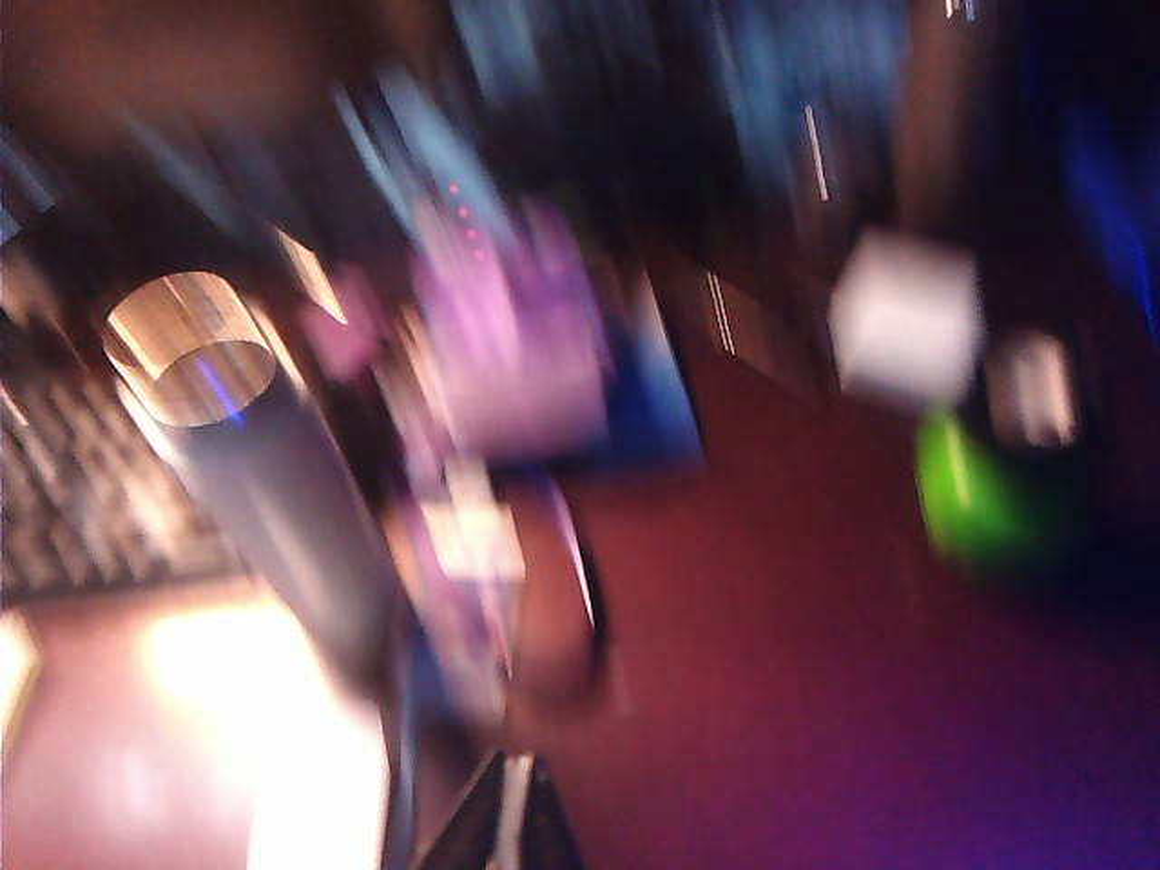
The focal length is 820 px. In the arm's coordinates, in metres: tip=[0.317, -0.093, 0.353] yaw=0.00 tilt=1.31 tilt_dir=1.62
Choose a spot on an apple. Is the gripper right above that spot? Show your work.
Apple: at (974, 495)
Where the gripper would land: below the image
Error right in the image ≈ 0.160 m
Error up in the image ≈ 0.240 m
Image right, in the arm's axes = (cos(yaw), sin(yaw)) = (cos(0.00), sin(0.00)) = (1.000, 0.000)
Image up, in the arm's axes = (-sin(yaw), cos(yaw)) = (0.000, 1.000)
Move = error right × image right + error up × image up = 0.160 × (1.000, 0.000) + 0.240 × (0.000, 1.000) = (0.160, 0.240) m
Target = tip + move = (0.317, -0.093) + (0.160, 0.240) = (0.477, 0.147) m
Distance to move = √(0.160² + 0.240²) = 0.288 m
Lined up (within 0.02 m)? 0.288 ≥ 0.02, so no
